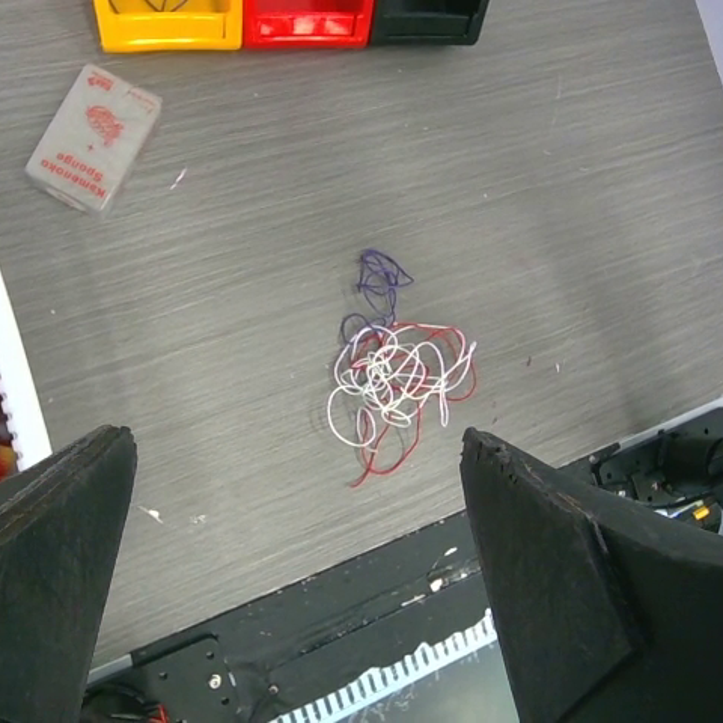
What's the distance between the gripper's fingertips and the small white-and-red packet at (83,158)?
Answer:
42.1 cm
